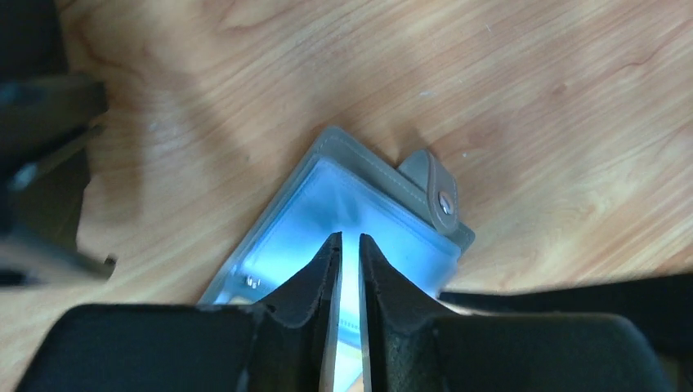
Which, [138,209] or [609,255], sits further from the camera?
[609,255]

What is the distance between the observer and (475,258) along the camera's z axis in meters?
0.209

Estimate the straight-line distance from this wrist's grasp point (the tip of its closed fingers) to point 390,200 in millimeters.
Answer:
28

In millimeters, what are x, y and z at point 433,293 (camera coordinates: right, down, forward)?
(43, 51, 189)

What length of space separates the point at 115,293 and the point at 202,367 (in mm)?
148

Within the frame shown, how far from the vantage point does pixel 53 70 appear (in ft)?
0.333

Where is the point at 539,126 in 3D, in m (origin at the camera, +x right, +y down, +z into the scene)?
(0.101, -0.040, 0.190)

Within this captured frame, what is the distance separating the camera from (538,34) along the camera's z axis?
170mm

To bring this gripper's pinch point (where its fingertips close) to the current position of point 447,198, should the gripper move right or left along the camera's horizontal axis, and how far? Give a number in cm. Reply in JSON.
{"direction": "right", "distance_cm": 4.4}

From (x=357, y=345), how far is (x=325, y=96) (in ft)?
0.425

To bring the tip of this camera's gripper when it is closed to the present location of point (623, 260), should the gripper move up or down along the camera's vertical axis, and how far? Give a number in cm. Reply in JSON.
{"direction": "down", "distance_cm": 2.9}

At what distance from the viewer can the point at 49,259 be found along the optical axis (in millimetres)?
79

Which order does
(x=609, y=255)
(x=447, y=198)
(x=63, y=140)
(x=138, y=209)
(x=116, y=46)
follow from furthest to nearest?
(x=609, y=255)
(x=447, y=198)
(x=138, y=209)
(x=116, y=46)
(x=63, y=140)

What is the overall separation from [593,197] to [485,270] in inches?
3.41

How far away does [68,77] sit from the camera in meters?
0.093

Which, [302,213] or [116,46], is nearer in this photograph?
[116,46]

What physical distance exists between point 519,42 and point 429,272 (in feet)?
0.397

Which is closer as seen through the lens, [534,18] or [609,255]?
[534,18]

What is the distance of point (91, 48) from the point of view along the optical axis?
0.116 meters

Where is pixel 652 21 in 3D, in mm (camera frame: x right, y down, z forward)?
(163, -97, 190)

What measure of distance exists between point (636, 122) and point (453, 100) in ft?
0.443

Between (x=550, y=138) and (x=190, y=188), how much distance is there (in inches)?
7.31

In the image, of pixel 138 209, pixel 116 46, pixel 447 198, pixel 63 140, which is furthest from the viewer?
pixel 447 198

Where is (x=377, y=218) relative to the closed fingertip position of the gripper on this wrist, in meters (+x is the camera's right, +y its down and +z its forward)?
(0.013, -0.009, 0.013)

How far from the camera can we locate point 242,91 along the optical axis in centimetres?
13.6

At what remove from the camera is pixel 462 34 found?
6.18 inches

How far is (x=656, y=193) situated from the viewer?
246 millimetres
